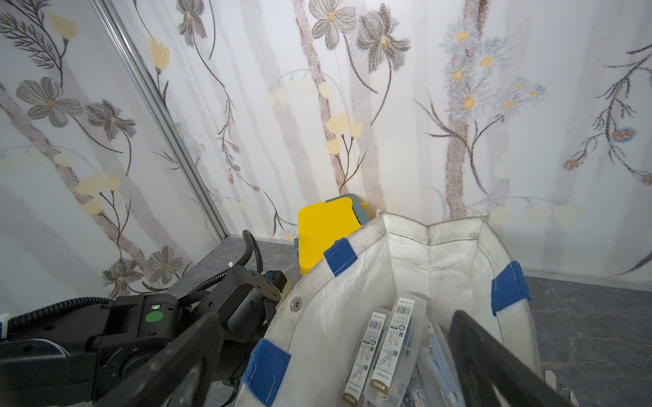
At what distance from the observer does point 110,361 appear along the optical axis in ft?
0.639

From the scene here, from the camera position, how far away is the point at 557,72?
0.347m

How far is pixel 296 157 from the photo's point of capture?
2.047 ft

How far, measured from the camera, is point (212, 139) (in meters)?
0.717

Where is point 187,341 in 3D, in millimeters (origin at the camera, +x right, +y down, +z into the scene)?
(-50, 48, 81)

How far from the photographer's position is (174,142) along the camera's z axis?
0.752m

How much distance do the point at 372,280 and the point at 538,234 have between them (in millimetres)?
379

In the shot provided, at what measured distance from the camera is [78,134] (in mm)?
579

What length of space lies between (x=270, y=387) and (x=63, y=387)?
16.4cm

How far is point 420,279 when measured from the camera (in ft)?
1.078

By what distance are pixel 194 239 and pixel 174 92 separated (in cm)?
46.4

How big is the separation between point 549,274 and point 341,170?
1.560ft

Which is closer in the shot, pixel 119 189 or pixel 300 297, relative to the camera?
pixel 300 297

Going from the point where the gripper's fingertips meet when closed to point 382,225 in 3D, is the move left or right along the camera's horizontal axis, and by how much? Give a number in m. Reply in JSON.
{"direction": "right", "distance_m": 0.072}

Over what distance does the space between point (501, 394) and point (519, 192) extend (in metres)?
0.496

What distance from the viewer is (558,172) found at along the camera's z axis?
0.406 m

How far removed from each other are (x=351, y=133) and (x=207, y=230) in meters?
0.674

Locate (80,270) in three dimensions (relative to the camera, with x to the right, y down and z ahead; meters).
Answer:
(-0.643, 0.175, 0.589)

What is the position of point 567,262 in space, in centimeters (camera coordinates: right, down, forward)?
(47.2, 12.1, 45.6)

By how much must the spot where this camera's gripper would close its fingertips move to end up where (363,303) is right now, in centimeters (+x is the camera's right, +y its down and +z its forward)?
(4.9, 9.7, 24.8)

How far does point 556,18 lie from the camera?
1.058 ft

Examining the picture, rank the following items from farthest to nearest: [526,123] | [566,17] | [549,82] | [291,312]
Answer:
[526,123] > [549,82] > [566,17] > [291,312]

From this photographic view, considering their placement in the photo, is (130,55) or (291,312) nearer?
(291,312)

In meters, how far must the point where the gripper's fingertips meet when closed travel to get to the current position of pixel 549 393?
0.066

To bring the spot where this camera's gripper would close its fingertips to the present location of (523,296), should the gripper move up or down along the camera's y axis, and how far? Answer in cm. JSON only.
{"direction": "down", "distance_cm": 2.6}

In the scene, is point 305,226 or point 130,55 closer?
point 305,226

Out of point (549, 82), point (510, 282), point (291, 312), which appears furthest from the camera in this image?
point (549, 82)
